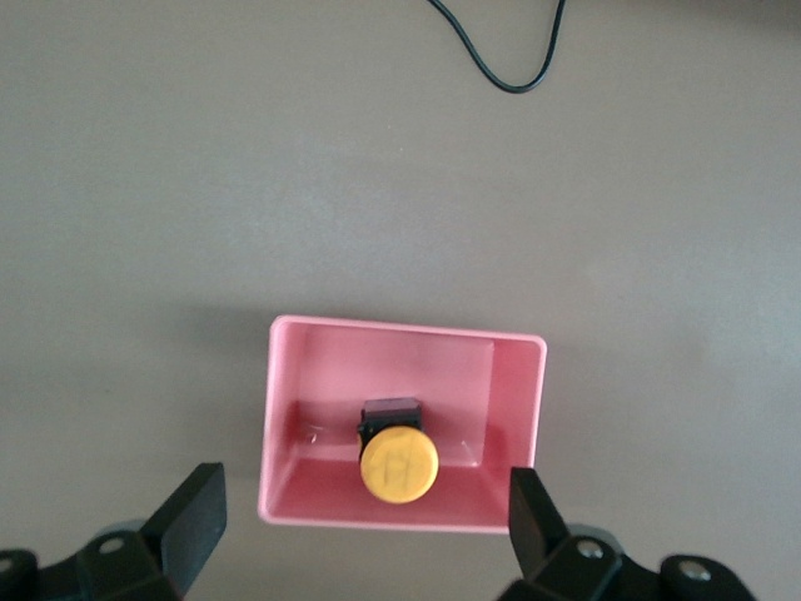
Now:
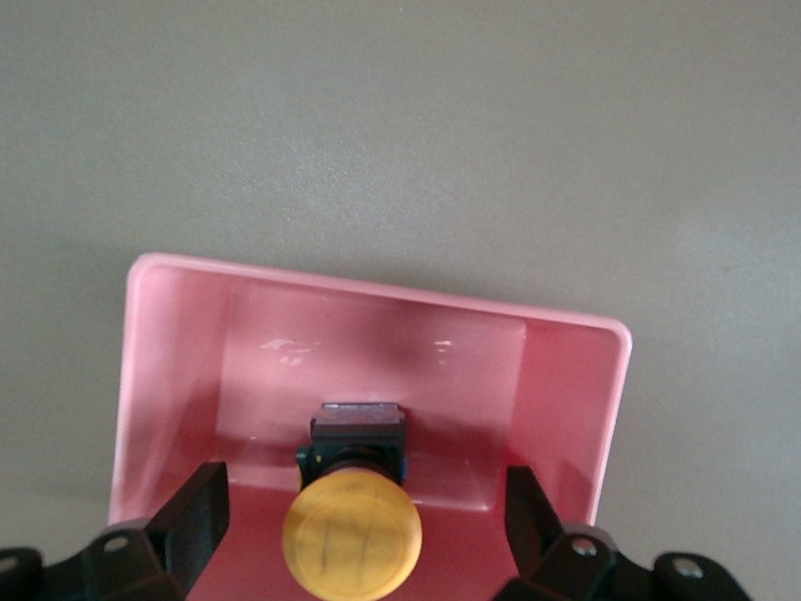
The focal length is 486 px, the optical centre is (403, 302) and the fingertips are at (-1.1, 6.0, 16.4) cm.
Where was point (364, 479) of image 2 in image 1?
[404, 431]
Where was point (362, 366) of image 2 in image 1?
[389, 376]
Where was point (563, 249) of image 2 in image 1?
[514, 291]
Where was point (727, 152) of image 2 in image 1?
[614, 223]
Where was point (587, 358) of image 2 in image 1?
[526, 361]
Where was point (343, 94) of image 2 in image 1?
[368, 203]
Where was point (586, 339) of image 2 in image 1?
[525, 349]
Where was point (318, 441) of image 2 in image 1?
[370, 419]
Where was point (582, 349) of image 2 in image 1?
[523, 356]
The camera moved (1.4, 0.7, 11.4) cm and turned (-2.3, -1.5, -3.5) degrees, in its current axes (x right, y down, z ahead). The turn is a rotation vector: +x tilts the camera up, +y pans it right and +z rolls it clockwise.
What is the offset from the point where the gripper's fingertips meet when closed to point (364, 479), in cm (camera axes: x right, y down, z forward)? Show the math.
In image 1: (404, 431)
Lens distortion: small
Corrected for the turn = (404, 431) rotated by (2.3, 1.5, 3.5) degrees = (409, 411)
Disparity in y = 411 − 479 = -68 px
Pixels from centre = 411 − 302 = 109 px
Depth = (focal length × move down − pixels from centre × move ahead) ÷ disparity = (486 × 0.7 − 109 × 11.4) ÷ (-68) = (340.2 − 1242.6) ÷ (-68) = -902.4 ÷ (-68) = 13.3 cm
Right of the camera = (x − centre x) × depth ÷ focal length = (364 − 403) × 13.3 ÷ 486 = -1.1 cm
Down from the camera = (y − centre y) × depth ÷ focal length = (479 − 302) × 13.3 ÷ 486 = 4.8 cm
From the fingertips = (right, down, depth) − fingertips = (-1.1, 4.8, 13.3) − (-1.1, 6.0, 16.4) = (0.0, -1.2, -3.1) cm
Would closing now pinch that exact spot? maybe
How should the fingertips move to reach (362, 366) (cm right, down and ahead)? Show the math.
In image 1: (389, 376)
Lens distortion: small
Corrected for the turn = (389, 376) rotated by (2.3, 1.5, 3.5) degrees = (398, 356)
Disparity in x = 398 − 362 = 36 px
Pixels from centre = 398 − 403 = -5 px
Depth = (focal length × move right − pixels from centre × move ahead) ÷ disparity = (486 × 1.4 − (-5) × 11.4) ÷ 36 = (680.4 − (-57)) ÷ 36 = 737.4 ÷ 36 = 20.5 cm
Right of the camera = (x − centre x) × depth ÷ focal length = (362 − 403) × 20.5 ÷ 486 = -1.7 cm
Down from the camera = (y − centre y) × depth ÷ focal length = (366 − 302) × 20.5 ÷ 486 = 2.7 cm
From the fingertips = (right, down, depth) − fingertips = (-1.7, 2.7, 20.5) − (-1.1, 6.0, 16.4) = (-0.6, -3.3, 4.1) cm
Would closing now pinch that exact spot? no
